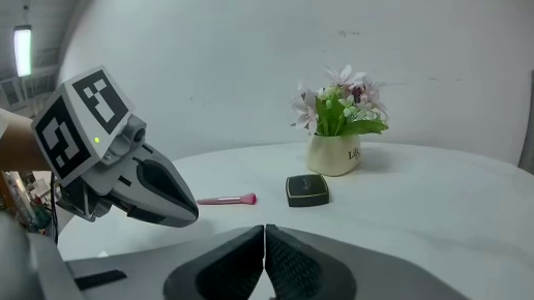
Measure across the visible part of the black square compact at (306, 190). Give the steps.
Actual span ≈ 6.4 cm
Edge pixels: (286, 192), (328, 188)
Apparent span = √((328 - 286)² + (192 - 188)²) = 42 px
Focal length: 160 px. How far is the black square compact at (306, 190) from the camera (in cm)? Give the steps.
Depth = focal length × actual span / apparent span = 160 × 6.4 / 42 = 24.4 cm
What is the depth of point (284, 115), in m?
0.489
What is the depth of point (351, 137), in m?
0.269
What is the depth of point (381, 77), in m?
0.363
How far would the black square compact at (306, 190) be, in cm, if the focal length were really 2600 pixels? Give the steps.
Depth = focal length × actual span / apparent span = 2600 × 6.4 / 42 = 396.2 cm
